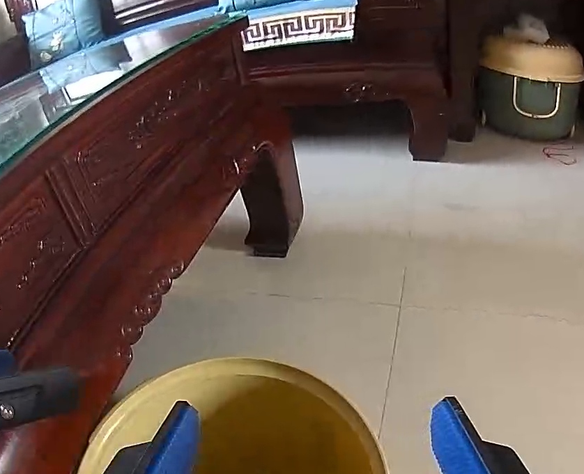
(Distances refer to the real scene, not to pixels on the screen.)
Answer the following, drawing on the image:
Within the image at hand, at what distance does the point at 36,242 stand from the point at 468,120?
116.5 centimetres

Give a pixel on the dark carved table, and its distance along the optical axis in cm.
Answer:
[70,219], 38.9 cm

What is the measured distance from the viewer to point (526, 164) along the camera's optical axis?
3.580ft

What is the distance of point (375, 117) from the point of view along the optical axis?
1378mm

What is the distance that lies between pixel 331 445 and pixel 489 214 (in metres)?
0.747

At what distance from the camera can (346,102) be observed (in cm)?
110.2

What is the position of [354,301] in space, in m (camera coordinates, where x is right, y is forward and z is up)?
(0.119, 0.804, -0.122)

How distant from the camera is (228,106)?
678 mm

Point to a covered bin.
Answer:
(531, 87)

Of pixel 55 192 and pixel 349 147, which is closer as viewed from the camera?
pixel 55 192

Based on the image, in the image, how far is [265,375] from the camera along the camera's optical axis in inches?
15.48

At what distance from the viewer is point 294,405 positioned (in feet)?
1.322

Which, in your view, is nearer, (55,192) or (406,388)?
(55,192)

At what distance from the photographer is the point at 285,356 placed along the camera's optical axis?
726 mm

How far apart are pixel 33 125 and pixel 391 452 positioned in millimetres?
618

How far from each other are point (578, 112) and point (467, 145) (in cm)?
44.6

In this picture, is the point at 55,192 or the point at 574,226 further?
the point at 574,226

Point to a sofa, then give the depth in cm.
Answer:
(394,42), 100.7 cm

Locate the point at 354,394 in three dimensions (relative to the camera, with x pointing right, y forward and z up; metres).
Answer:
(0.099, 0.646, -0.250)

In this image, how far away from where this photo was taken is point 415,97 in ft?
3.475
